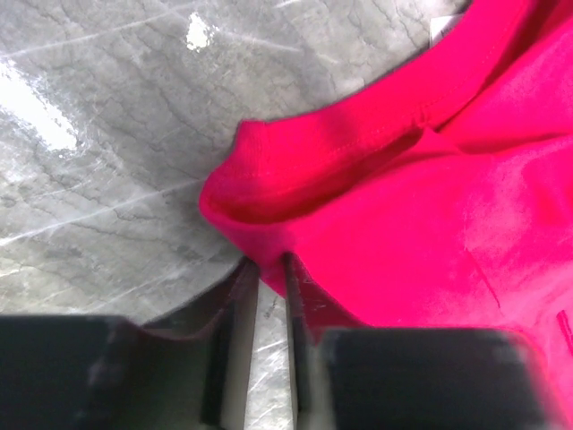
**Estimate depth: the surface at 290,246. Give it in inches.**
5.5

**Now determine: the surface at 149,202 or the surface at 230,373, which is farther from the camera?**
surface at 149,202

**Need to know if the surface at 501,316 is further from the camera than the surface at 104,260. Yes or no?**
Yes

